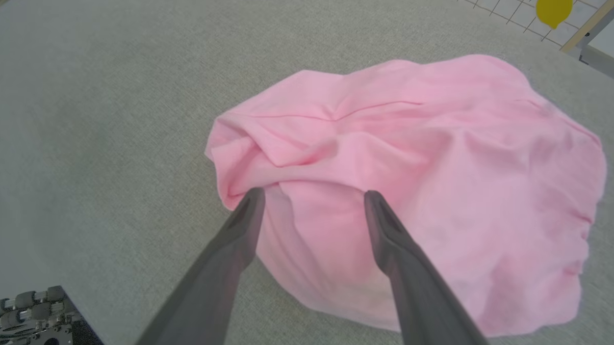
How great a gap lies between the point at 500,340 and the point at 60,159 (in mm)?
353

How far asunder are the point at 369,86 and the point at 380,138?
39 millimetres

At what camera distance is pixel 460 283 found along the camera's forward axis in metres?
0.123

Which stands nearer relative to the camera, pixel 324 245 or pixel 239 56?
pixel 324 245

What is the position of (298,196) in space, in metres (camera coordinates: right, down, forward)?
(-0.004, 0.012, 0.126)

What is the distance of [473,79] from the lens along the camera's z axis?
14.8cm

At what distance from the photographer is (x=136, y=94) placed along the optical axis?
22.8cm

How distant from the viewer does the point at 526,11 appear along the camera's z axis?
0.608 m

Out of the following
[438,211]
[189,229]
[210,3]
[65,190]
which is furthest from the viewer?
[210,3]

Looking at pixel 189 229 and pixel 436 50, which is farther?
pixel 436 50

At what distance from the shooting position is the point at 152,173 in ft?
0.648

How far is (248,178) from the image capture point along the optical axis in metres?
0.148

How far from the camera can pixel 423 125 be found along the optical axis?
135 millimetres

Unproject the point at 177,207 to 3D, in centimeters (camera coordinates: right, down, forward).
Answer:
(-9.7, 2.6, 18.6)

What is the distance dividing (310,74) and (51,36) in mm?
322

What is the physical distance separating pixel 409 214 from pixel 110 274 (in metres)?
0.202

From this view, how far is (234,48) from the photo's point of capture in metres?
0.246

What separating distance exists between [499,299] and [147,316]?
0.211m

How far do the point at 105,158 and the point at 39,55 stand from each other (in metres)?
0.184

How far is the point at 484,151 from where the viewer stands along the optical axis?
4.99 inches

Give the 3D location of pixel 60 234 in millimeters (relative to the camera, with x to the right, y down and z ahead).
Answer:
(-191, 48, 187)

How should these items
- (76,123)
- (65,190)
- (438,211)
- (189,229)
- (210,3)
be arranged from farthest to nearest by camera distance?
(210,3)
(76,123)
(65,190)
(189,229)
(438,211)

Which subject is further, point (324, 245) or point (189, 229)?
point (189, 229)
